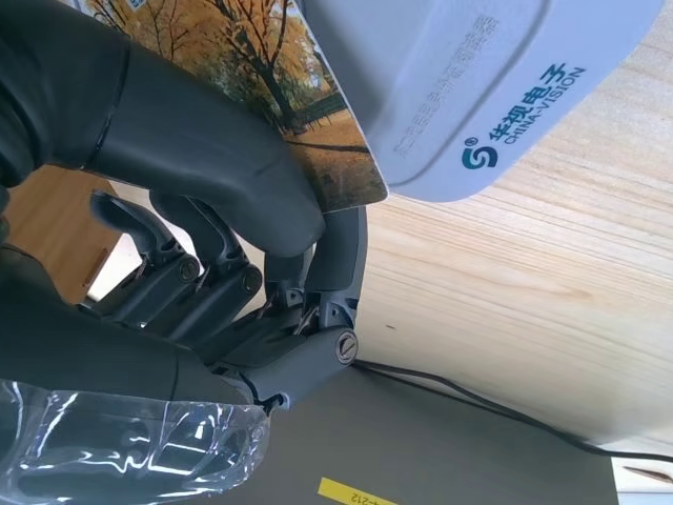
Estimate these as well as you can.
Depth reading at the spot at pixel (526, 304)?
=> 9.4 inches
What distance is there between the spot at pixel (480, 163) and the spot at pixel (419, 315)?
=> 6.9 inches
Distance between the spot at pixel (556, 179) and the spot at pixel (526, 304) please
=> 3.8 inches
